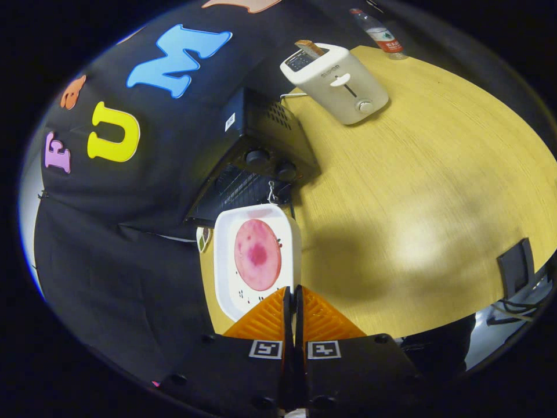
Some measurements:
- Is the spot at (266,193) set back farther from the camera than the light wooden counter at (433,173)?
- yes
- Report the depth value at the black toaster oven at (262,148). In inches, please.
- 10.6 in
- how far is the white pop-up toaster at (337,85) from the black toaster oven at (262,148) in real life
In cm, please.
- 17.1 cm
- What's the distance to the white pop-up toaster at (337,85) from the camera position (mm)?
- 218 mm
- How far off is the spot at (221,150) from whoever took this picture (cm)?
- 28.2 cm
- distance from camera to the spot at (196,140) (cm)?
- 66.3 cm
